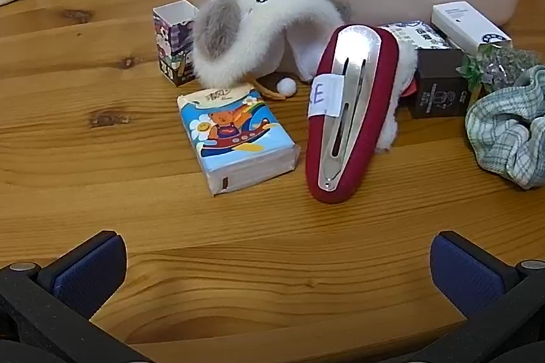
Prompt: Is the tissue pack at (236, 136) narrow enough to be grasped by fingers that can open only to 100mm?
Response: Yes.

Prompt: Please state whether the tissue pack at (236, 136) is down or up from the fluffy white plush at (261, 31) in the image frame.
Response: Down.

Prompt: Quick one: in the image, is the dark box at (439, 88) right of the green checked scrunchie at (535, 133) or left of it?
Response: Left.

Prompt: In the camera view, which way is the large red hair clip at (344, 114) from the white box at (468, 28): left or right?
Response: Left.

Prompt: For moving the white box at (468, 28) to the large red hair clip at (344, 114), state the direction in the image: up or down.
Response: Down.

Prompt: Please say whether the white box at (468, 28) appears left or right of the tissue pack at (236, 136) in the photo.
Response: Right.

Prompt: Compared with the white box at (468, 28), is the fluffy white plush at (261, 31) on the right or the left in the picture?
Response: Left.

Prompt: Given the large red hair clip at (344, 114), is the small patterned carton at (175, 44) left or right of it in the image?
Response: Left.

